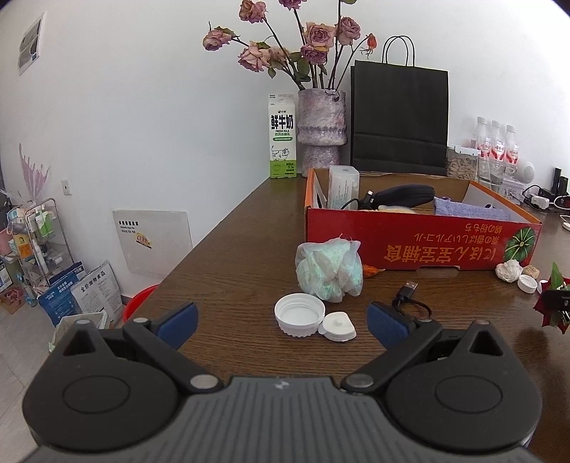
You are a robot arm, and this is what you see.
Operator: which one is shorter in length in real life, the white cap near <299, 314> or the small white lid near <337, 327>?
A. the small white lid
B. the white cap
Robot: A
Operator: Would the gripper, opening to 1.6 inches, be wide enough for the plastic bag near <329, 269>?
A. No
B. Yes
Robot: A
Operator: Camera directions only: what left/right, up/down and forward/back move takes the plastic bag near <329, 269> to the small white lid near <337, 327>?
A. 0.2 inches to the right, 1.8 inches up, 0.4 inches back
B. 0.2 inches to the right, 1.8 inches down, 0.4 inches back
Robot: B
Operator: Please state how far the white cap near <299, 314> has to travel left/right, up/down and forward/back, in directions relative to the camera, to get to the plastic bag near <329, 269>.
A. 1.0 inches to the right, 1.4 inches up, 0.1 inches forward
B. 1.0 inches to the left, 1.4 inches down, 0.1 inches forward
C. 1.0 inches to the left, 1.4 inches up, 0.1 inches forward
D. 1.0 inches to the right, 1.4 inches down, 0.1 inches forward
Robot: A
